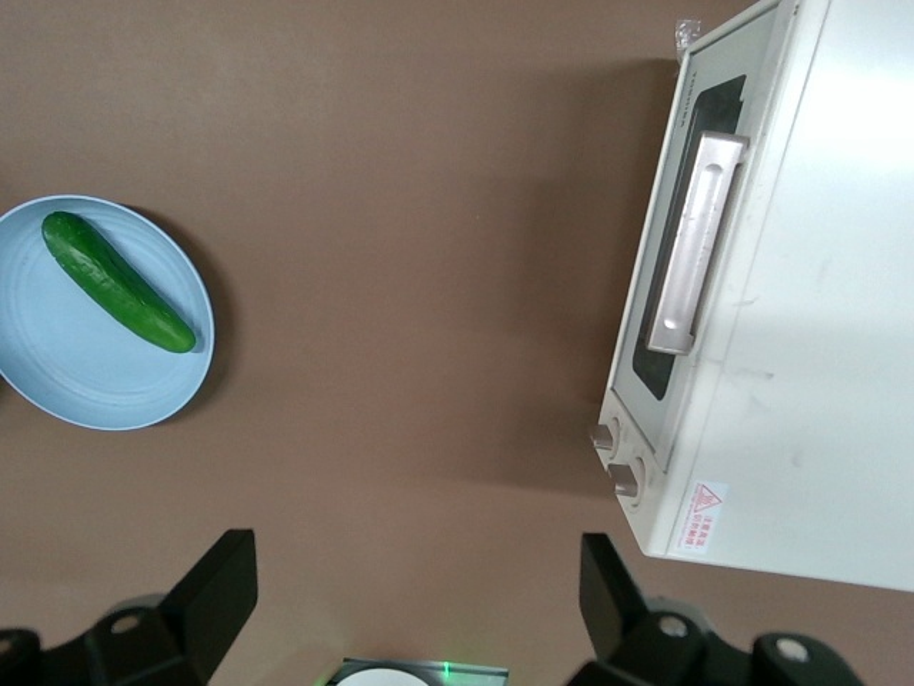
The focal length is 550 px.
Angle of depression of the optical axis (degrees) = 74
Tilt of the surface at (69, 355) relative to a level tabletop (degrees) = 3
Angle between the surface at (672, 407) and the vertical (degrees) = 2
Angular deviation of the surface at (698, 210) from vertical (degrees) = 74
